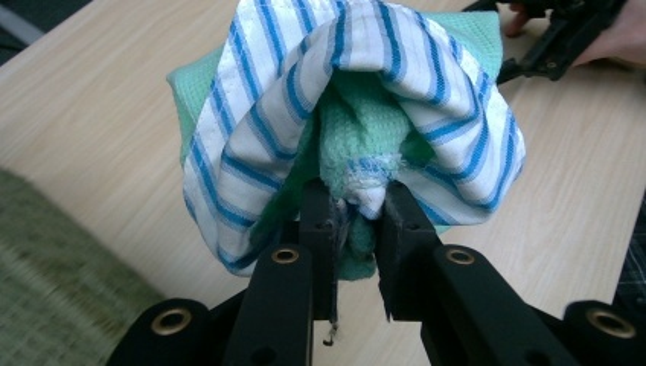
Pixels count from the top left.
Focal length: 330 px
- Measure the straight-line distance from the surface at [20, 86] to the surface at [555, 102].
Options: 970 millimeters | 547 millimeters
- 547 millimeters
- Looking at this photo, what's the depth of the green fabric located at [358, 163]?
Options: 92 millimeters | 193 millimeters | 21 millimeters | 44 millimeters
- 92 millimeters
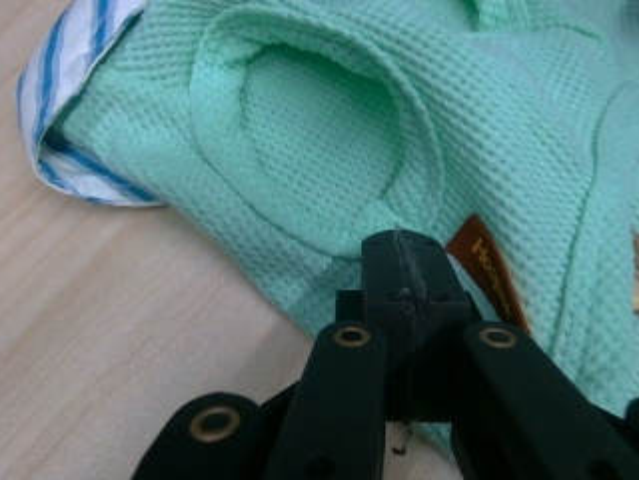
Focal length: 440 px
- Measure the straight-line distance from the fabric located at [336, 129] to the surface at [588, 161].
Options: 19 millimeters | 34 millimeters | 61 millimeters
- 61 millimeters
- Looking at this photo, what's the depth of the surface at [256, 317]?
Options: 114 millimeters | 59 millimeters
- 114 millimeters
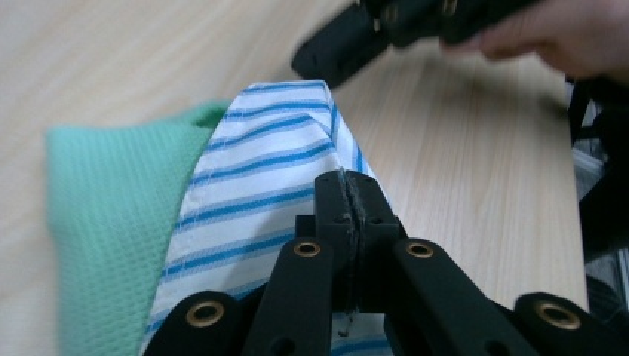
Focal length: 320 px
- Measure the straight-line distance from the surface at [79, 200] to the striped cloth located at [258, 162].
Options: 45 millimeters | 25 millimeters | 80 millimeters | 141 millimeters
- 80 millimeters
- Looking at this photo, what's the depth of the green cloth located at [103, 223]?
Options: 31 millimeters | 64 millimeters | 133 millimeters | 15 millimeters
- 133 millimeters
